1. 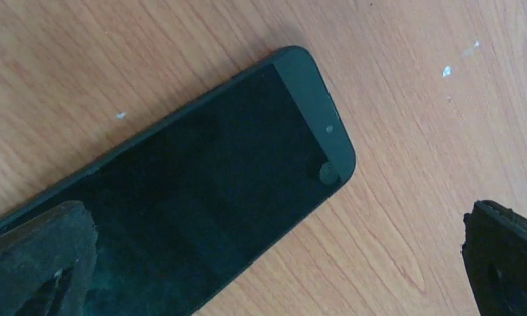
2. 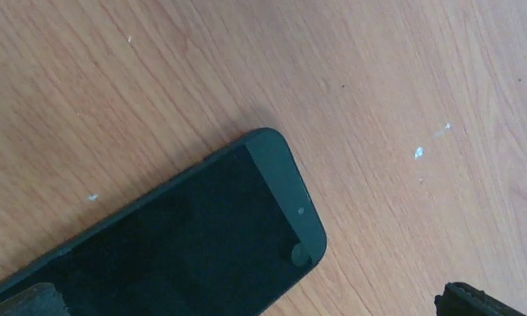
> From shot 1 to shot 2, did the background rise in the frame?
no
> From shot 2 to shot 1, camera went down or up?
down
